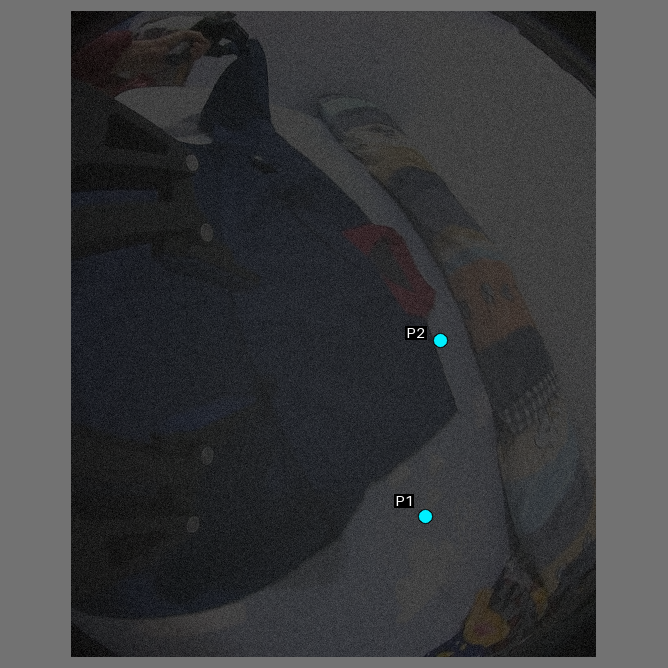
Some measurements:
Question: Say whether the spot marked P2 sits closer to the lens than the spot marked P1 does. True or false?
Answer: false

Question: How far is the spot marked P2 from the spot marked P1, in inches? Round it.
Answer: 11 inches

